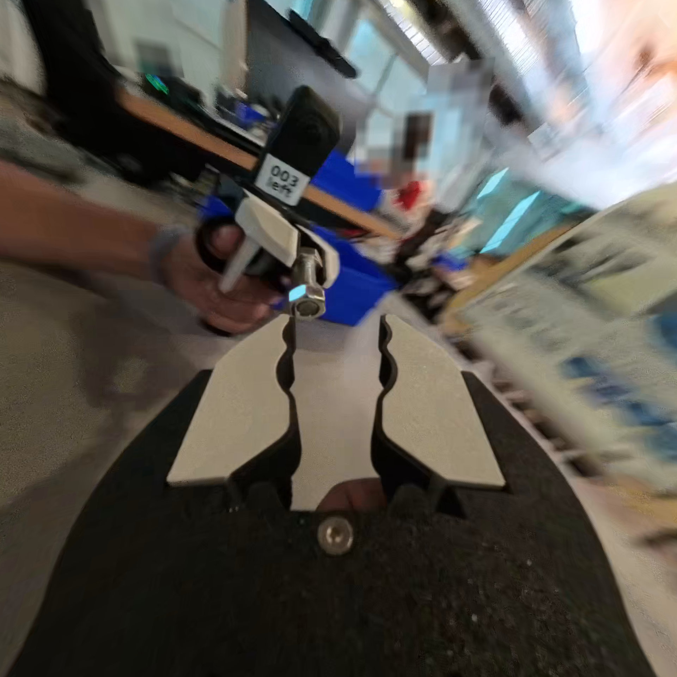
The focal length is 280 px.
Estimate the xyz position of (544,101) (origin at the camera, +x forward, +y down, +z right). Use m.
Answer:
(3.600, -3.006, 2.608)

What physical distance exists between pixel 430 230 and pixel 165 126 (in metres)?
1.351

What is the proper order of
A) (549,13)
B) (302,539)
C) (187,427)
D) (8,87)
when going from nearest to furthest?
1. (302,539)
2. (187,427)
3. (549,13)
4. (8,87)

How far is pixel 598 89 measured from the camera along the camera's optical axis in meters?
3.008

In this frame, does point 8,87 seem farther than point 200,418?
Yes

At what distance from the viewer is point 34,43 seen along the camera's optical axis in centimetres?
131.6

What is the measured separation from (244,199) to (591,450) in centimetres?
38.4

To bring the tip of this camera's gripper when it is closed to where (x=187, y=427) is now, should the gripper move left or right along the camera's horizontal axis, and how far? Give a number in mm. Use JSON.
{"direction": "left", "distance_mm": 38}

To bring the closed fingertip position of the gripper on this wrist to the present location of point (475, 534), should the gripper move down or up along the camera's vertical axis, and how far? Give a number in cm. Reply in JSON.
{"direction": "down", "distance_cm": 4.4}

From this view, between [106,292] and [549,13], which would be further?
[549,13]

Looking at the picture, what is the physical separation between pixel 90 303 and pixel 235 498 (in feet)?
1.024

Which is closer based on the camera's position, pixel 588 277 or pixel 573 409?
pixel 573 409

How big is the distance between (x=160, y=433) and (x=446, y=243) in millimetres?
1441

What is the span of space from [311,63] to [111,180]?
372.1 cm

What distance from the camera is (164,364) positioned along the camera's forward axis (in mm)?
261

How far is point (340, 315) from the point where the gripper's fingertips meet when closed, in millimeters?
362

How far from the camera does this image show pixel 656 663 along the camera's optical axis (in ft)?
0.907

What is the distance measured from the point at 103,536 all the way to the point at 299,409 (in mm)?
252

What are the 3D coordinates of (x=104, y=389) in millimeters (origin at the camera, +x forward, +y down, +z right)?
(216, 39, -178)

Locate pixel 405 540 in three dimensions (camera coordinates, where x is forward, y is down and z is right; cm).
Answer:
(4.9, 3.5, 1.1)

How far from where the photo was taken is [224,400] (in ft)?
0.264

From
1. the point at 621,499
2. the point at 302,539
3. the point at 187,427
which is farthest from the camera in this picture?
the point at 621,499

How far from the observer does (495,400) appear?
0.267 ft

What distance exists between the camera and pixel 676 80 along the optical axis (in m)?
2.953

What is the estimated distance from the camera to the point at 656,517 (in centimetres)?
25.0

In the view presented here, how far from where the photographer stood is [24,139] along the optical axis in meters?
2.015

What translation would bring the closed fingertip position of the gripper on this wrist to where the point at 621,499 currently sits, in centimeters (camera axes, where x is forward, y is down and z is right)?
(48.3, 36.4, 62.3)
